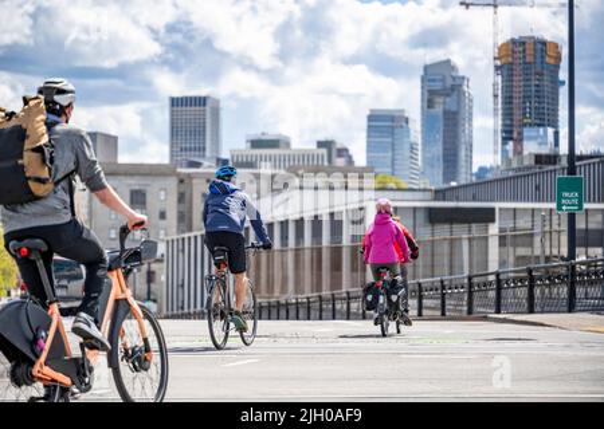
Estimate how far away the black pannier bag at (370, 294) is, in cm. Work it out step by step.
Edge pixels: (370, 281), (370, 311)
Real size ≈ 35.8 cm
Size in pixels = 311 − 281 = 30 px
Focal length ≈ 1410 px
Distance from the camera = focal length × real size / size in pixels = 1410 × 35.8 / 30 = 1682.6 cm
